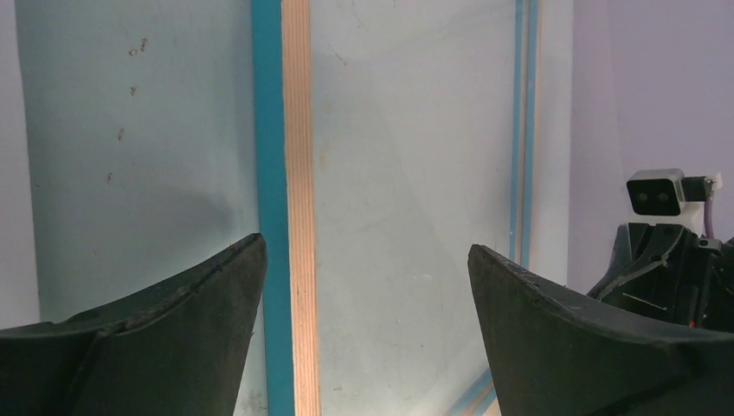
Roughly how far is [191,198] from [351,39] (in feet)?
0.40

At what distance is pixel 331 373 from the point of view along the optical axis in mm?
206

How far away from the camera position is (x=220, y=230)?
150 mm

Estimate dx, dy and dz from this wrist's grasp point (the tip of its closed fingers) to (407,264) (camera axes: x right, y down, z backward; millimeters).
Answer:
(28, 20, -107)

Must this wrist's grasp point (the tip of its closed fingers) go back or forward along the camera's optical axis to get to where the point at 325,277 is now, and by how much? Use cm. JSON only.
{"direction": "forward", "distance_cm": 4.8}

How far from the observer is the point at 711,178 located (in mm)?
335

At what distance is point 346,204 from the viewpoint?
20.6cm

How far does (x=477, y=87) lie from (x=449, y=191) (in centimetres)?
10.0

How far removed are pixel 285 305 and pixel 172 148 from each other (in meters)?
0.08

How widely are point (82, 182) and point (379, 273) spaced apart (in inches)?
6.30

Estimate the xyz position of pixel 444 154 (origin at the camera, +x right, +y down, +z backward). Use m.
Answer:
(0.058, -0.042, -0.285)

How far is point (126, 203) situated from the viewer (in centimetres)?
12.3

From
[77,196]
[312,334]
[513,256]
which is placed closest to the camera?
[77,196]

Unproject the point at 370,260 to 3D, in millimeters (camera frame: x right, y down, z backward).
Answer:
(1, 31, -225)

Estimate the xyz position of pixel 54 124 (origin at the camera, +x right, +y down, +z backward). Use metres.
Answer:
(-0.092, -0.025, -0.108)

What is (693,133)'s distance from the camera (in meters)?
0.54

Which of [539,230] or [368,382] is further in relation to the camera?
[539,230]

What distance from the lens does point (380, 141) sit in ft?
0.74

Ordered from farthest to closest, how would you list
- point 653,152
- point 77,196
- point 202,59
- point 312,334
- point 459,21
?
point 653,152 > point 459,21 > point 312,334 > point 202,59 > point 77,196

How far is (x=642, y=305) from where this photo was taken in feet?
1.03

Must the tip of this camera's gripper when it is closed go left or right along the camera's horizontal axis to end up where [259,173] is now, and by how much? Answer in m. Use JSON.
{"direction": "left", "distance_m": 0.045}

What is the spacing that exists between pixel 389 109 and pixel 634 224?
28.6cm

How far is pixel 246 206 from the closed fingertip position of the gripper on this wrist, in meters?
0.06

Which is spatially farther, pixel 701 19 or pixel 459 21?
pixel 701 19

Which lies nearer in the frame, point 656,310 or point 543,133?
point 656,310

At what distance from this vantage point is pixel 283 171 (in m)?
0.16

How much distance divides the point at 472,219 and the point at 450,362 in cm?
12.5
